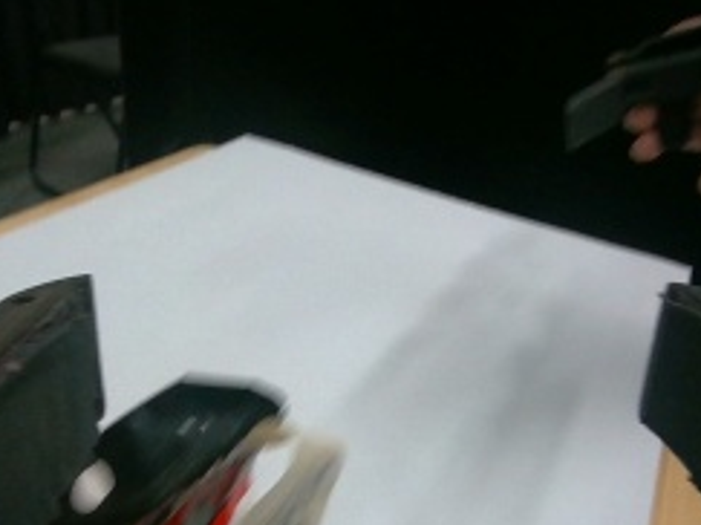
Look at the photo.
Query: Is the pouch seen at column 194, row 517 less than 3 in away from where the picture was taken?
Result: no
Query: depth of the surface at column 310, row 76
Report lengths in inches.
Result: 55.5 in
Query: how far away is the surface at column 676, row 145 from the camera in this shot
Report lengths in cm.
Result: 35.5 cm
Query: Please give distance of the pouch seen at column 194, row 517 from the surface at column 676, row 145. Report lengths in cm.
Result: 32.3 cm
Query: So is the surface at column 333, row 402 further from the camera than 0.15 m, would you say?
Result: yes
